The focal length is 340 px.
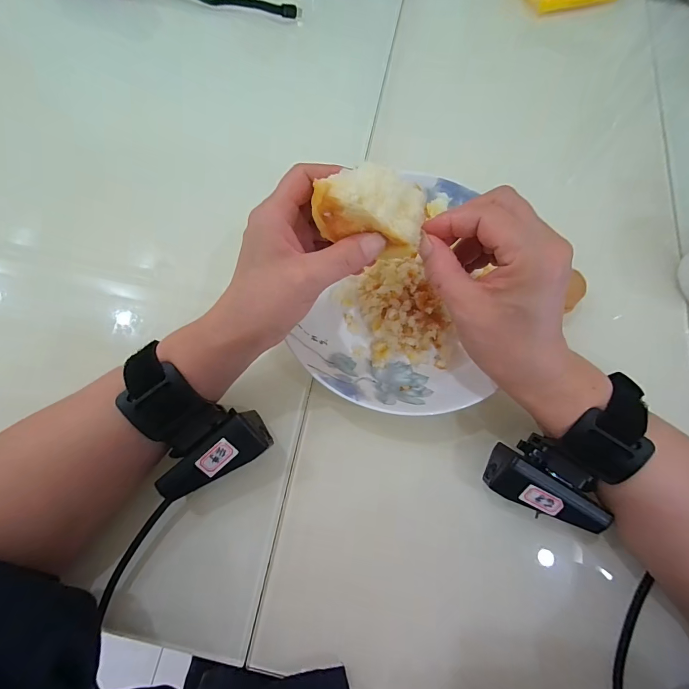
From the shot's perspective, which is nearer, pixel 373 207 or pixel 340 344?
pixel 373 207

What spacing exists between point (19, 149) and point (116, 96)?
187 mm

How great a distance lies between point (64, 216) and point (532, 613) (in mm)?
811

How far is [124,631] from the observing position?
0.220 meters

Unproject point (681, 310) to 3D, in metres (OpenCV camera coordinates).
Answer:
(0.294, -0.030, 0.299)

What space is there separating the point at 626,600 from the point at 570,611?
0.121ft

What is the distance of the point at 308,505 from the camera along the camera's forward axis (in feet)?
0.813

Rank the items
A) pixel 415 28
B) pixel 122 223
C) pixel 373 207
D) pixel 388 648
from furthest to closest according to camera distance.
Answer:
1. pixel 122 223
2. pixel 415 28
3. pixel 388 648
4. pixel 373 207

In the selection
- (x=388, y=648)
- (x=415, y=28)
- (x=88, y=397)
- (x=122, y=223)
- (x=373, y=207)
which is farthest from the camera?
(x=122, y=223)

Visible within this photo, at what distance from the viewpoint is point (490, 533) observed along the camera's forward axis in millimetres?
240

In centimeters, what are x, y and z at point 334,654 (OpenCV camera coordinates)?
(-0.6, 19.9, 22.1)

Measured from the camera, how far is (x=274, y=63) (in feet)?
2.254

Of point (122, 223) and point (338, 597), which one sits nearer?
point (338, 597)

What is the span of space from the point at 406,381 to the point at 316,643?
181 millimetres

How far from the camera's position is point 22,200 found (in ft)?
1.740

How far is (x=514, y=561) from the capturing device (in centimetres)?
23.4

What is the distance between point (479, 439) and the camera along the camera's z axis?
0.258 m

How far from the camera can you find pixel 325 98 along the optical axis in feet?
2.427

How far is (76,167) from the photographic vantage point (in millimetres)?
585

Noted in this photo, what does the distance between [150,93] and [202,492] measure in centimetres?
73.3

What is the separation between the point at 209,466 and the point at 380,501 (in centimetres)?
12.6

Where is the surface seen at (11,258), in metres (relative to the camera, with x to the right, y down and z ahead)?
(-0.509, -0.131, 0.525)

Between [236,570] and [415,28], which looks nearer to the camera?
[236,570]
